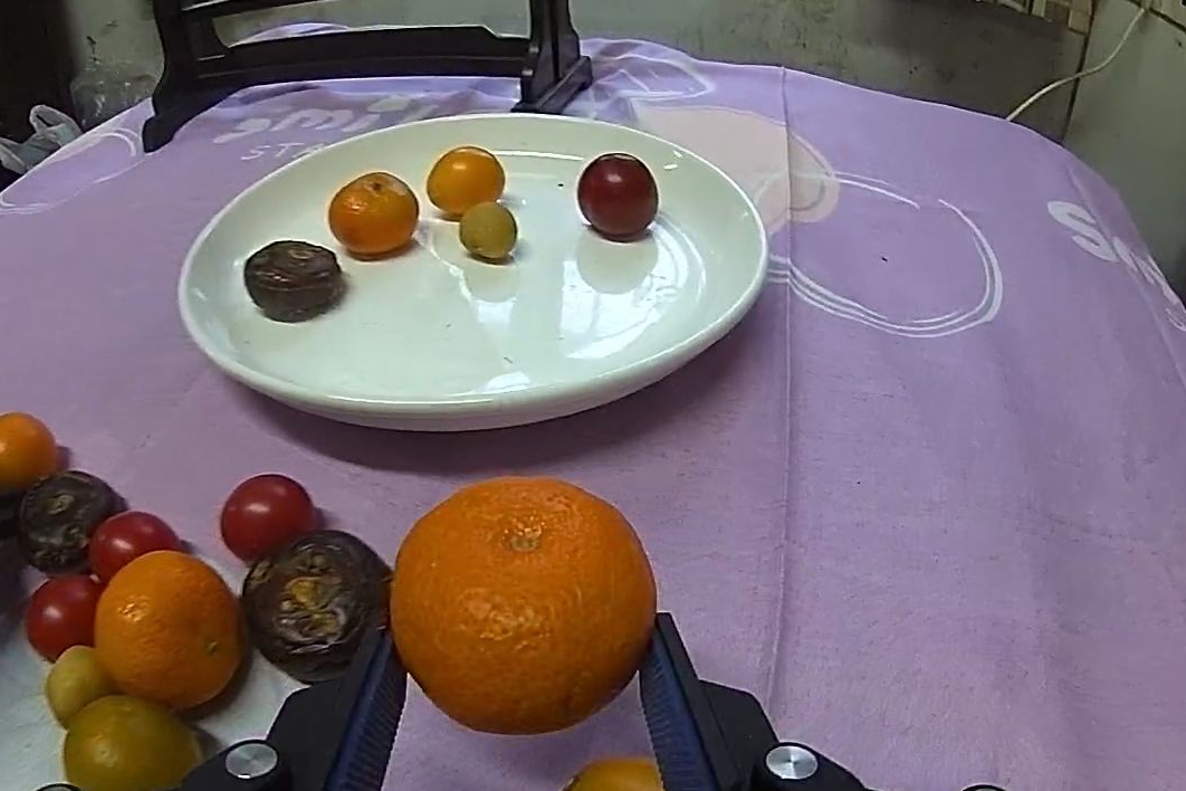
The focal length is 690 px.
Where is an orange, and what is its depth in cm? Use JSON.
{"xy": [523, 591], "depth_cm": 10.1}
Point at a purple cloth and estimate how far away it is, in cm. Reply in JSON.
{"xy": [957, 505], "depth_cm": 20.1}
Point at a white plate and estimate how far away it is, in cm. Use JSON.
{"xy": [437, 339], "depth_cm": 27.0}
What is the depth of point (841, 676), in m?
0.170
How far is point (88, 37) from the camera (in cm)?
117.0
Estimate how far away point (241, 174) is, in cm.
40.2
